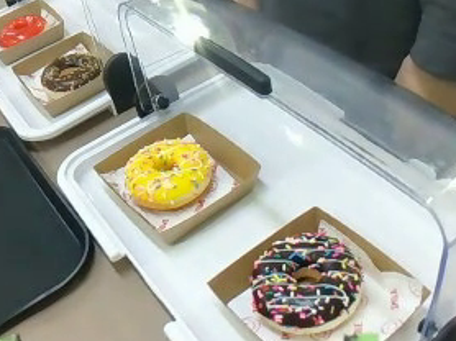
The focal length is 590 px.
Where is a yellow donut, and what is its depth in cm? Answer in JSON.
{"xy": [169, 171], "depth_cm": 60.5}
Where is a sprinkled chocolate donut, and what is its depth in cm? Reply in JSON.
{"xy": [309, 276], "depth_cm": 45.9}
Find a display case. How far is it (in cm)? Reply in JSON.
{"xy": [309, 100], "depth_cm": 38.9}
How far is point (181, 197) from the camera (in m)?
0.579
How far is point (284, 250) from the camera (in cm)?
48.6
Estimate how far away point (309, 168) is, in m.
0.606
